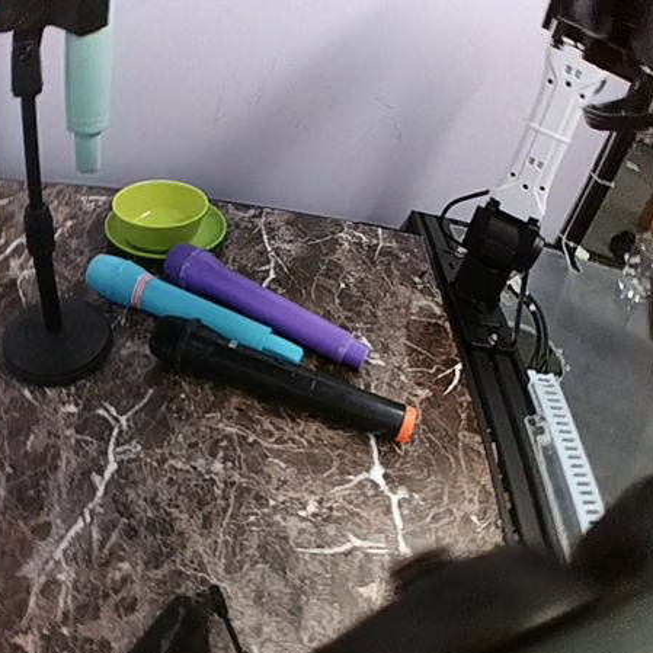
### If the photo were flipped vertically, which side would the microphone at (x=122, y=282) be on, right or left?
left

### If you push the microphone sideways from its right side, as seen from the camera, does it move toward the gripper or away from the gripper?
away from the gripper

